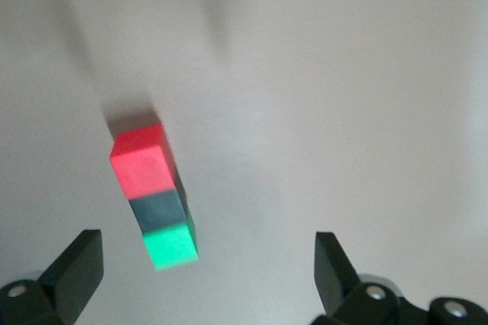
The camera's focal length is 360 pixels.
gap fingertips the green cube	95 mm.
